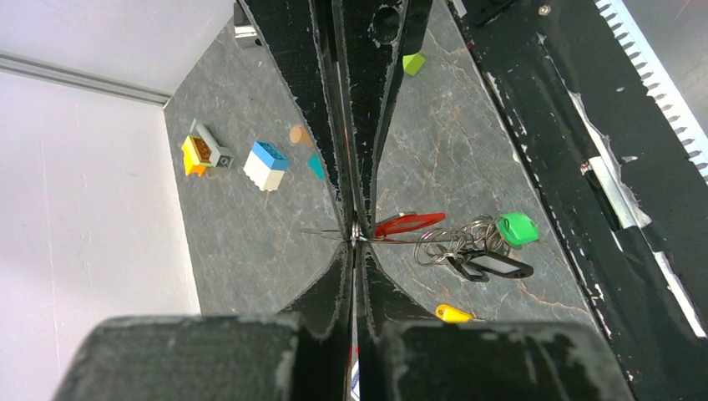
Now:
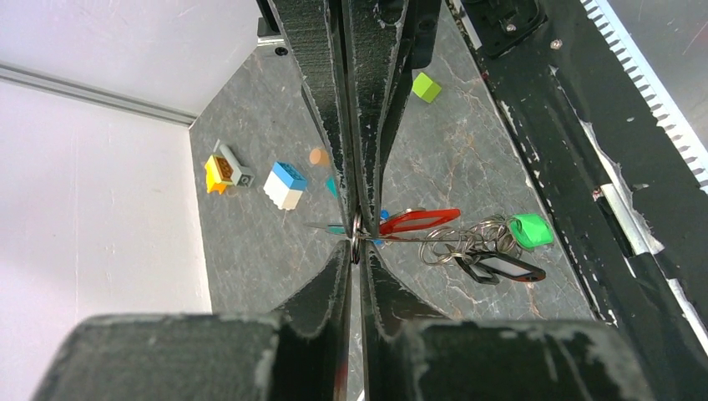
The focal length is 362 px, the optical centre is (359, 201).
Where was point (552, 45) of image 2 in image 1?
[540, 11]
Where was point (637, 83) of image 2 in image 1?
[628, 51]
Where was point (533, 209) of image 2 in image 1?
[521, 184]
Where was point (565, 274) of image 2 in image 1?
[552, 249]
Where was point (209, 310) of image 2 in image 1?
[195, 295]
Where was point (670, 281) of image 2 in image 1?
[656, 254]
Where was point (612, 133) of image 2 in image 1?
[601, 104]
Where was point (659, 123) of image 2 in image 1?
[649, 92]
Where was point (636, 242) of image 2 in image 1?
[624, 216]
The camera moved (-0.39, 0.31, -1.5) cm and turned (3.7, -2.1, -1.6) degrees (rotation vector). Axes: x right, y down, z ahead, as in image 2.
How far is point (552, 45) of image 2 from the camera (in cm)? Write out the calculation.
Match in image 1: (540, 11)
Lens distortion: small
Without the rotation = (540, 11) rotated by (-3.7, 2.1, 1.6) degrees = (556, 42)
Disparity in x = 556 - 552 = 4 px, too small to triangulate
Depth by eye ≈ 37.6 cm
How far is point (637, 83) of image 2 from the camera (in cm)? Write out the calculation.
Match in image 1: (628, 51)
Lens distortion: small
Without the rotation = (628, 51) rotated by (-3.7, 2.1, 1.6) degrees = (646, 82)
Disparity in x = 646 - 637 = 9 px, too small to triangulate
Depth by eye ≈ 33.1 cm
